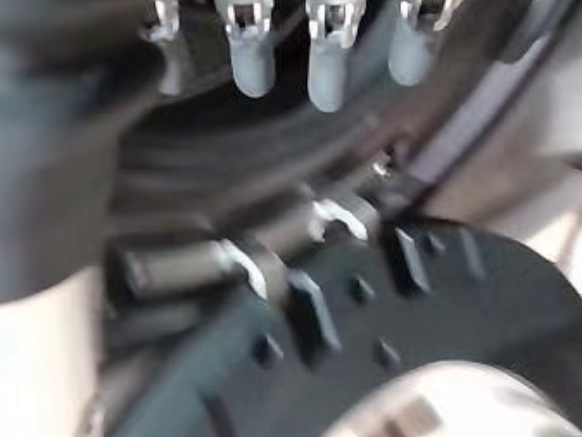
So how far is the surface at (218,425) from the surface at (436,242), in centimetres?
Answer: It's about 13.8 centimetres.
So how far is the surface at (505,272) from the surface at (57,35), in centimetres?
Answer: It's about 28.3 centimetres.
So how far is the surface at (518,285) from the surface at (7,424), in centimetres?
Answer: It's about 27.5 centimetres.
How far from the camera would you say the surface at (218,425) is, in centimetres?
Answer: That's 19.3 centimetres.
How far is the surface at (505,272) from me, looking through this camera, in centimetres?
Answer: Roughly 29.5 centimetres.
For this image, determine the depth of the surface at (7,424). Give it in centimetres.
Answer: Close to 7.9 centimetres.
